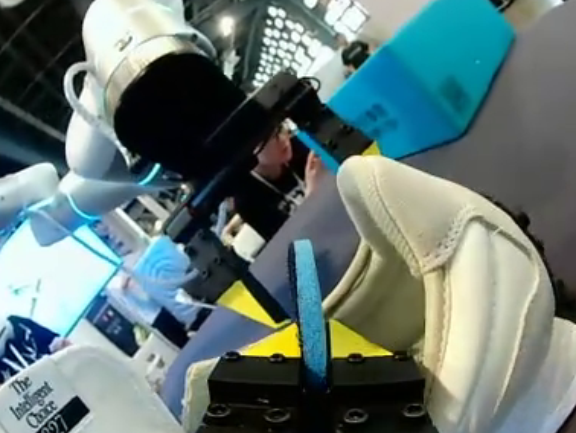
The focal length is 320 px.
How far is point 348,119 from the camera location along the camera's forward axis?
0.471 meters

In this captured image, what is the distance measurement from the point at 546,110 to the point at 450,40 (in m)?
0.185

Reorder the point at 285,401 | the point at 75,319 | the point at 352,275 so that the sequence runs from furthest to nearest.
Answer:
1. the point at 75,319
2. the point at 352,275
3. the point at 285,401

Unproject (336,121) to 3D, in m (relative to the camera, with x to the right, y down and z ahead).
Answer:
(0.027, -0.054, 0.174)

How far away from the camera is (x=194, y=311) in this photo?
2972 mm

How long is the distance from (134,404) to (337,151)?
15.7cm

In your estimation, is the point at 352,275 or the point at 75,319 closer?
the point at 352,275

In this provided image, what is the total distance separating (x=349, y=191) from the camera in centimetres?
11.1

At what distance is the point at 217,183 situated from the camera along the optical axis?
196 mm

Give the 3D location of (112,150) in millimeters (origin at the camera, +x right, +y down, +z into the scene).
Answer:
(-179, -65, 285)

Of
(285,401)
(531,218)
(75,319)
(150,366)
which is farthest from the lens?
(150,366)

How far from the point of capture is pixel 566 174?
0.503 feet

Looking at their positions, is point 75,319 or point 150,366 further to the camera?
point 150,366

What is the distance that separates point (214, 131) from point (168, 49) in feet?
0.191

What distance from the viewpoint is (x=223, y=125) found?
18.0cm

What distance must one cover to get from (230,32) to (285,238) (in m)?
7.890

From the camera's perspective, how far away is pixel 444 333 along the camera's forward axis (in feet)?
0.265

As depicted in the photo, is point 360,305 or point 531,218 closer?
point 360,305

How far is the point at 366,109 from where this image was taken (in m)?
0.418

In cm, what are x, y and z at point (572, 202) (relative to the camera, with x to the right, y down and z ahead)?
(17.1, -0.7, 13.8)

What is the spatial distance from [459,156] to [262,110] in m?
0.240

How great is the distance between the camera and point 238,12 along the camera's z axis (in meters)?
6.674

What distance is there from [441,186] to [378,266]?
44mm
